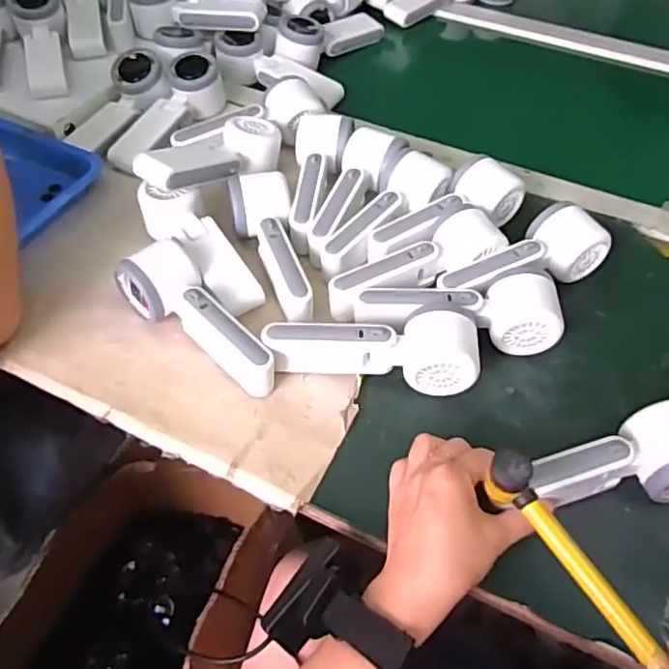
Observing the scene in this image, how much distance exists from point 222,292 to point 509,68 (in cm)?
103.5

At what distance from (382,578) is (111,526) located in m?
0.73

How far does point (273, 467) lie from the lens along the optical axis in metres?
0.46

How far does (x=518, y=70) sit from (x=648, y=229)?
2.640ft

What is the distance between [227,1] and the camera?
799 mm

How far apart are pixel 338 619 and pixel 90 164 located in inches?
20.06

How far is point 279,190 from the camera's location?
0.58 meters

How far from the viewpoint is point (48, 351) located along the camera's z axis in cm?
52.1

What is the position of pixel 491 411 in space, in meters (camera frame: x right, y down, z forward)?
(0.126, 0.062, 0.499)

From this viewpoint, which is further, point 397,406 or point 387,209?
point 387,209

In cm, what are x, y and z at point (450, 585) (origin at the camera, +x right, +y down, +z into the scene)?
(6.8, 14.7, 36.6)

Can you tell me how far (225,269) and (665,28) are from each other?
1506mm

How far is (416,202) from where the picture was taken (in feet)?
1.96

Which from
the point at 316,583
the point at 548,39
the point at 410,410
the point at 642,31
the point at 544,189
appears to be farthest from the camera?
the point at 642,31

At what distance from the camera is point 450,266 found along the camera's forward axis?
0.55m

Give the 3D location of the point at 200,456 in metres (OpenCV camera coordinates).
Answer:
(-0.101, 0.092, 0.469)

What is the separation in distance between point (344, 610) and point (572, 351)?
30.0cm

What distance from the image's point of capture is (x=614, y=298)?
1.885 ft

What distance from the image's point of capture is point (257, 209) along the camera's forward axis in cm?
57.3

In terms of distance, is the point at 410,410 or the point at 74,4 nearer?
the point at 410,410

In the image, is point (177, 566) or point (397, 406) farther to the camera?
point (177, 566)

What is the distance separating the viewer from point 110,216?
65.0 cm

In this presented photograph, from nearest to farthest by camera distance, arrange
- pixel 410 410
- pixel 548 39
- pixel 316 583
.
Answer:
pixel 316 583
pixel 410 410
pixel 548 39
